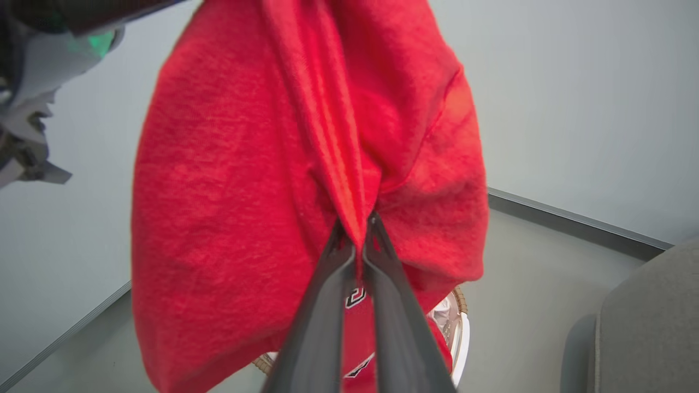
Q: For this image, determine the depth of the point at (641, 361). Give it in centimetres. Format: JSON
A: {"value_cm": 24.9}
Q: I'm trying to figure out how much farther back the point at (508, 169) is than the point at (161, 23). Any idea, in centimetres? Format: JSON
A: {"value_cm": 18.0}
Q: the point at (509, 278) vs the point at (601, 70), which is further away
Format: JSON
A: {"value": "point at (509, 278)"}
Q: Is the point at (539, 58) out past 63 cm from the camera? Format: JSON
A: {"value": false}
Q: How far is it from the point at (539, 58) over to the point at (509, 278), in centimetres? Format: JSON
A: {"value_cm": 41.9}
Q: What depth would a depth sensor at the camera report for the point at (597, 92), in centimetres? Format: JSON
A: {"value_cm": 43.0}
